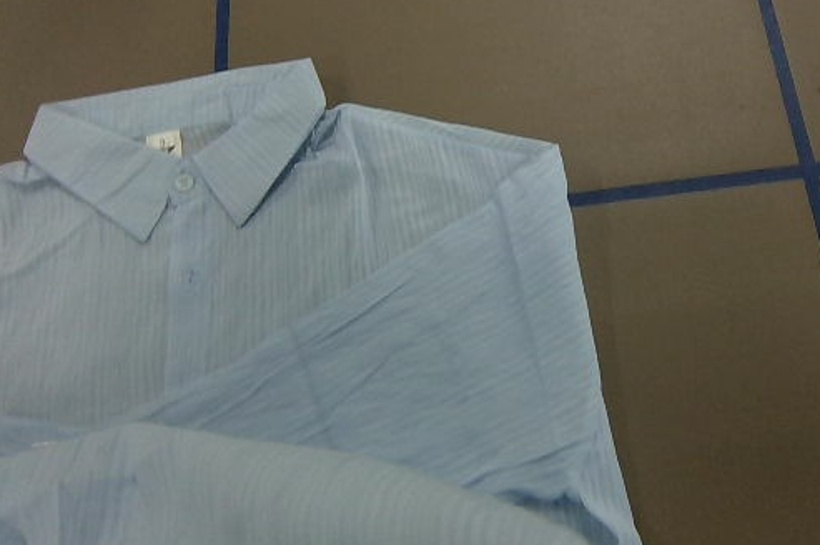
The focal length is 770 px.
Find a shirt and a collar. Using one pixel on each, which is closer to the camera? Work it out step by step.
Shirt: pixel (293, 276), depth ≈ 49.0 cm
Collar: pixel (85, 140), depth ≈ 54.1 cm
Comparison: 49.0 < 54.1
Closer to the camera: shirt
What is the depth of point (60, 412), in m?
0.469
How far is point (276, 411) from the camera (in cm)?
46.1
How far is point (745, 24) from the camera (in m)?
0.546
